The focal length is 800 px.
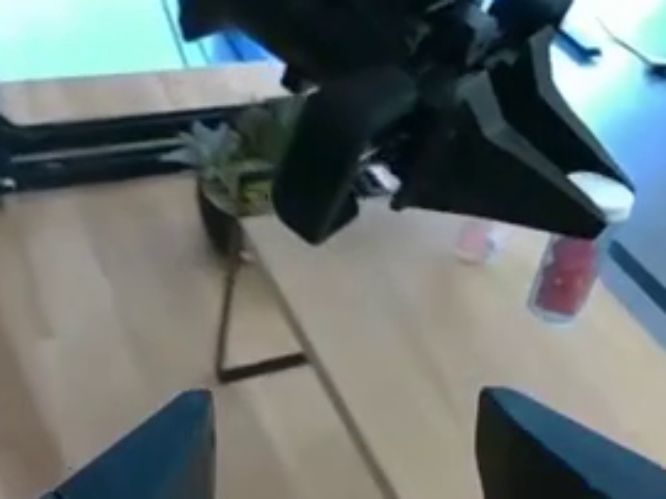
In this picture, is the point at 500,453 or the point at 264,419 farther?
the point at 264,419

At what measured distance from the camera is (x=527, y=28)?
378 millimetres

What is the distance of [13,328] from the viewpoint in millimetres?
566

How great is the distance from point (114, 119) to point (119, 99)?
5.1 cm

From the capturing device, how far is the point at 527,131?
14.19 inches

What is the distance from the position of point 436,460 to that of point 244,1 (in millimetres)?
231

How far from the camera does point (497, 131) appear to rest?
32.5 cm

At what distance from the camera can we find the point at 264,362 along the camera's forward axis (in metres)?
0.588

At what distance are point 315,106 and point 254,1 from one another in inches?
3.62

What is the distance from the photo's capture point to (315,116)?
302mm

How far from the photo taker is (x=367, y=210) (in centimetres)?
51.0

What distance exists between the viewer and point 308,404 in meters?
0.569

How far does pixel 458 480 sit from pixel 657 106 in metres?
2.954

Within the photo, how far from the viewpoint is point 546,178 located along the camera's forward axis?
32.4 centimetres

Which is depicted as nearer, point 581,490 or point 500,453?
point 581,490

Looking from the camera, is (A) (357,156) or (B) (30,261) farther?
(B) (30,261)

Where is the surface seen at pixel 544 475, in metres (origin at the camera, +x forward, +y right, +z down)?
(0.085, 0.022, 0.024)

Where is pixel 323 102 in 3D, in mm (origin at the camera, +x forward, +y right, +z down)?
(303, -4, -55)

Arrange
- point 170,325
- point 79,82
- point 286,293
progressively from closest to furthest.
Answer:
point 286,293, point 170,325, point 79,82

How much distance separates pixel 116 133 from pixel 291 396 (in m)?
0.324

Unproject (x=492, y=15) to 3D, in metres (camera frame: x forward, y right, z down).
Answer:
(0.379, 0.073, -0.108)

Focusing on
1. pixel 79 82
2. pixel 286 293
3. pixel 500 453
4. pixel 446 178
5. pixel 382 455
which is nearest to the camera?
pixel 500 453

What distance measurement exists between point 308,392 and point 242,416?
0.056 m
